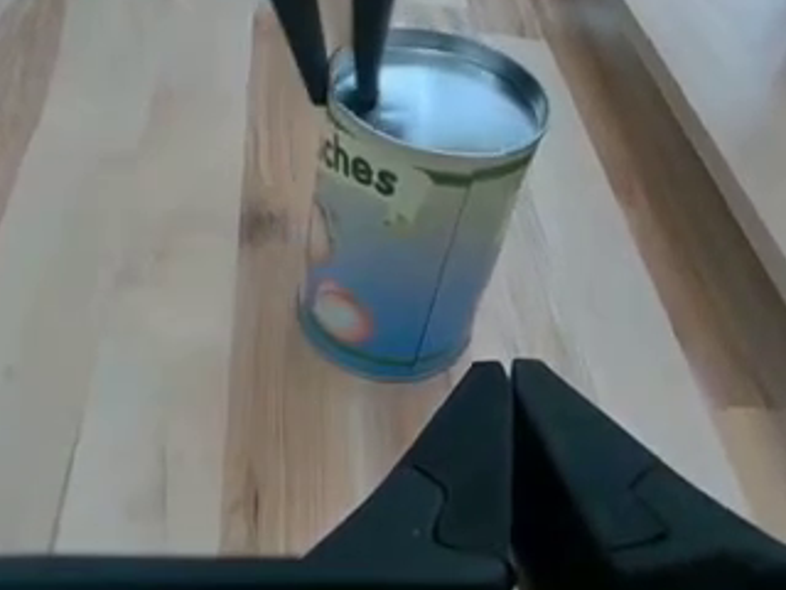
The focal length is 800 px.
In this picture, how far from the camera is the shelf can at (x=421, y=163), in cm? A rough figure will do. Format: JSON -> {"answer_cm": 22}
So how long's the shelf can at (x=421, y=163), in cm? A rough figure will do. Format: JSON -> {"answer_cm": 12}
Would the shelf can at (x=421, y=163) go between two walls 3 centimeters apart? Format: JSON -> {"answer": false}
